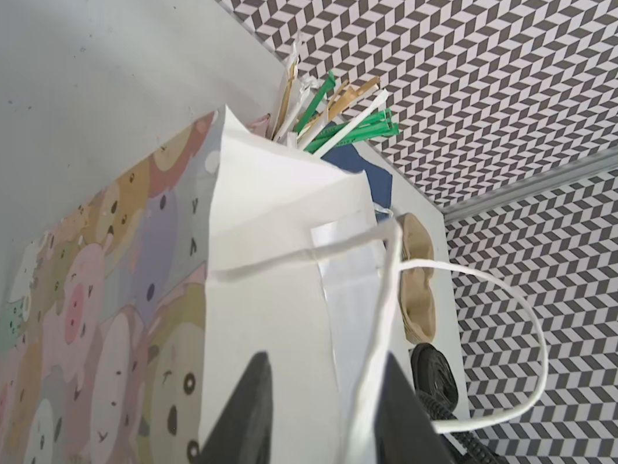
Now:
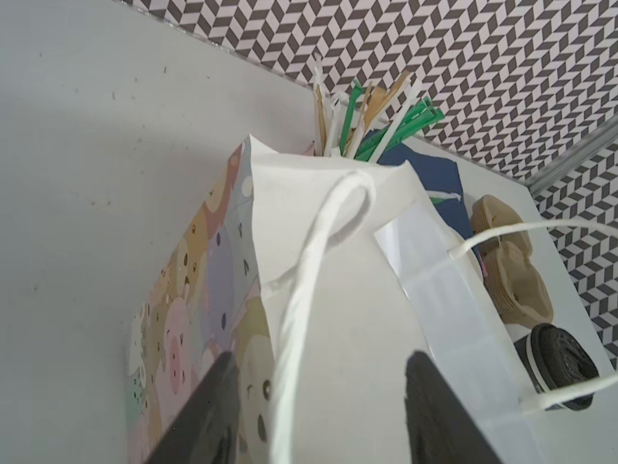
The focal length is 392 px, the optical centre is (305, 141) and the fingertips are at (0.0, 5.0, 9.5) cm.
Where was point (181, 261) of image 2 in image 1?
[108, 206]
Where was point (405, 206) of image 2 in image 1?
[348, 213]
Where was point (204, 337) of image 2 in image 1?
[121, 300]
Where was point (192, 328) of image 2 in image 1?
[107, 284]
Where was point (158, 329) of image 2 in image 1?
[60, 267]
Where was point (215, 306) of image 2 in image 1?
[142, 272]
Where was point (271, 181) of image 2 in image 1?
[234, 159]
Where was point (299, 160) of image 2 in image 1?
[267, 144]
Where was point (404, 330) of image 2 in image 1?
[318, 335]
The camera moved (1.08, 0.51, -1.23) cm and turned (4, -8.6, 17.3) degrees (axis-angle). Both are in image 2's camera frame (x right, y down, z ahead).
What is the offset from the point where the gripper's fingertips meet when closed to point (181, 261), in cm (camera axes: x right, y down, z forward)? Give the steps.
Match in image 1: (108, 206)
Lens distortion: small, but non-square pixels can throw off triangulation
Depth by eye ≈ 23.3 cm
Right of the camera ≈ -7.4 cm
Down from the camera ≈ 6.7 cm
Offset = (right, down, depth) - fingertips = (-7.4, 6.7, 23.3) - (0.0, 5.0, 9.5) = (-7.4, 1.7, 13.8) cm
If I closed now, would that point be between the fingertips? no
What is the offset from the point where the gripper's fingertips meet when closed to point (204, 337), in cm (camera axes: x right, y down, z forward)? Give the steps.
Match in image 1: (121, 300)
Lens distortion: small, but non-square pixels can throw off triangulation
Depth by eye ≈ 17.4 cm
Right of the camera ≈ -4.6 cm
Down from the camera ≈ 8.2 cm
Offset = (right, down, depth) - fingertips = (-4.6, 8.2, 17.4) - (0.0, 5.0, 9.5) = (-4.6, 3.2, 7.9) cm
If I closed now, would that point be between the fingertips? no
